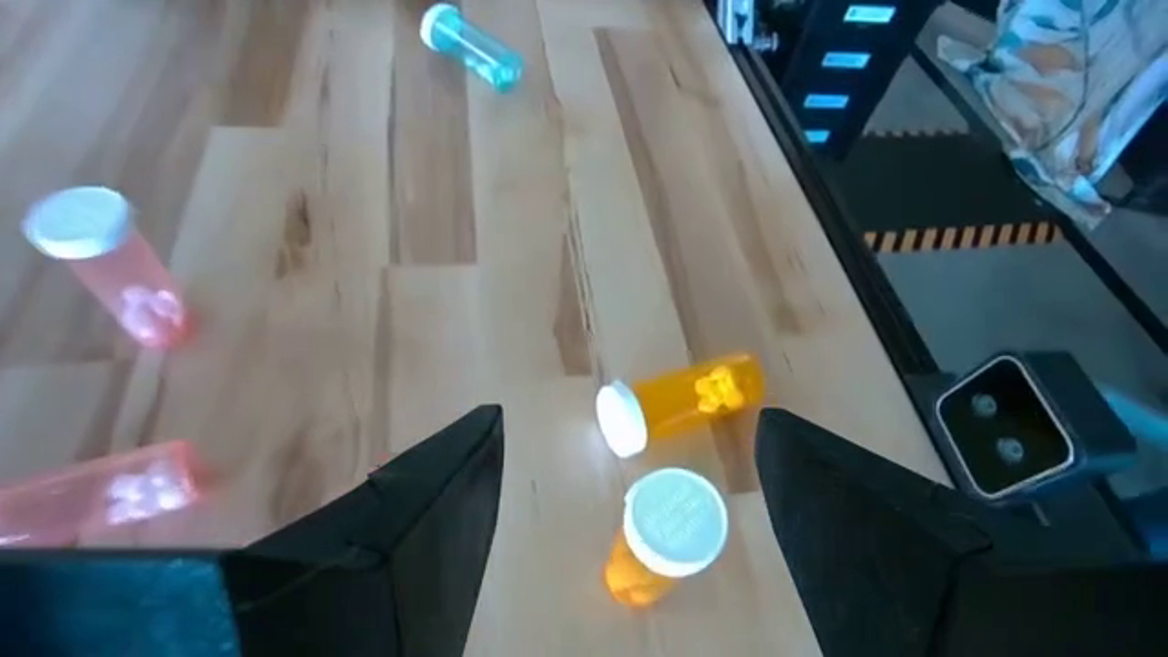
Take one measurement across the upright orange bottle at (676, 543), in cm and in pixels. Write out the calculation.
Real size ≈ 2.5 cm
Endpoints: (622, 527), (718, 556)
Size in pixels = √((718 − 622)² + (556 − 527)²) = 100 px
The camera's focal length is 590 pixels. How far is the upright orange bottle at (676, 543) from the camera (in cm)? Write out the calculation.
Distance from the camera = focal length × real size / size in pixels = 590 × 2.5 / 100 = 14.8 cm
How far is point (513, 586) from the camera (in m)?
0.20
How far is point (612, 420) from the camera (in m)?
0.23
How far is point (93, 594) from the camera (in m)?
0.03
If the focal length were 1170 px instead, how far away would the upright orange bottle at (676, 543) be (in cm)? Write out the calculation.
Distance from the camera = focal length × real size / size in pixels = 1170 × 2.5 / 100 = 29.2 cm
